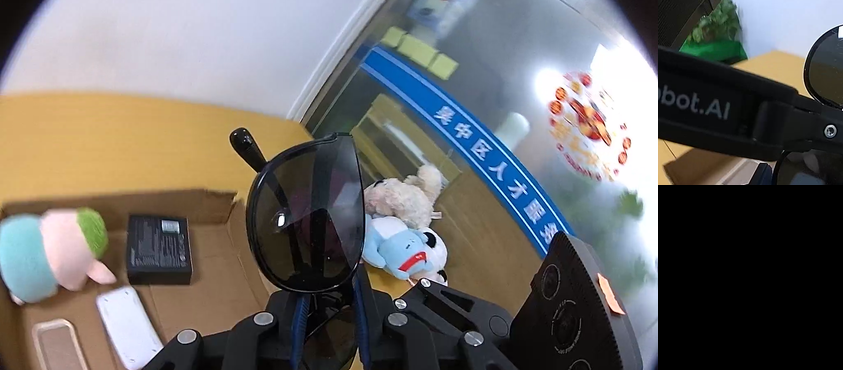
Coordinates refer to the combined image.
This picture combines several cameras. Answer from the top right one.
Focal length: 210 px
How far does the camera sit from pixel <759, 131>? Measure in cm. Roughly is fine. The depth is 7 cm.
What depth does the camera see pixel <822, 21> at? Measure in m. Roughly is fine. 0.86 m or so.
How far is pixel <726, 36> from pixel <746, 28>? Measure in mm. It comes to 138 mm.
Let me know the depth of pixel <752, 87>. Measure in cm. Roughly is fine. 6 cm from the camera.
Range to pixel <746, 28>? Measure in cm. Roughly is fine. Roughly 131 cm.
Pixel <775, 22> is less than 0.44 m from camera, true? nope
